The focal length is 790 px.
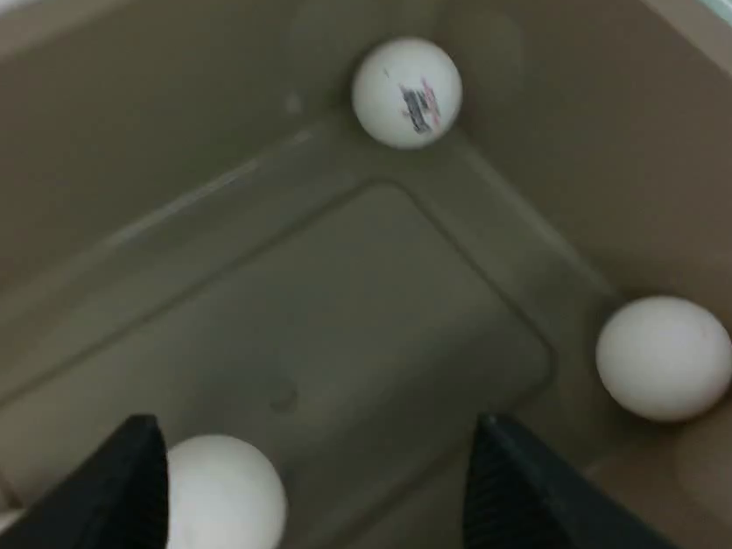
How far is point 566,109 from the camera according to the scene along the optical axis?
0.275 metres

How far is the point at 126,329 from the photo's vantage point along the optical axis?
266 millimetres

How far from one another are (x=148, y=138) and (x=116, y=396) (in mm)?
85

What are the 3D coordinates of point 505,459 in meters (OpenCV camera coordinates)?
(0.017, 0.023, 0.101)

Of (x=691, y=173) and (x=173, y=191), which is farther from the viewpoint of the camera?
(x=173, y=191)

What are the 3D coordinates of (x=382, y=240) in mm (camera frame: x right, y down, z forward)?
(6, -13, 295)

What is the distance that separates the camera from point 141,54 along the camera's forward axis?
8.97 inches

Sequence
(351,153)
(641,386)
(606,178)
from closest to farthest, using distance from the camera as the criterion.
(641,386)
(606,178)
(351,153)

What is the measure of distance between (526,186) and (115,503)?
0.797 ft

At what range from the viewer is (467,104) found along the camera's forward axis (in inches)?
12.16

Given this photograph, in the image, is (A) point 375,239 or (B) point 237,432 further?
(A) point 375,239

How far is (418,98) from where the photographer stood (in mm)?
281

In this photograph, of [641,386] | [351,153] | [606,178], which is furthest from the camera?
[351,153]

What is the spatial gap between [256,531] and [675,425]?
0.142 metres

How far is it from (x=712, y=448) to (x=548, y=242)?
0.094m

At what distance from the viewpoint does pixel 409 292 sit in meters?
0.286

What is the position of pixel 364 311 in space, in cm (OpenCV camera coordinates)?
(-0.1, 1.3, 28.0)

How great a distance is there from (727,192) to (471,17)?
0.103 m

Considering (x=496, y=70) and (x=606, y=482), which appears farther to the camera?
(x=496, y=70)

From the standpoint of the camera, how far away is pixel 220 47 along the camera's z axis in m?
0.247

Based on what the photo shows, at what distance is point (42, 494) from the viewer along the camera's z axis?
235 millimetres

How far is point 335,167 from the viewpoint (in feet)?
1.011

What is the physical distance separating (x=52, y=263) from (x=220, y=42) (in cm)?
9.3
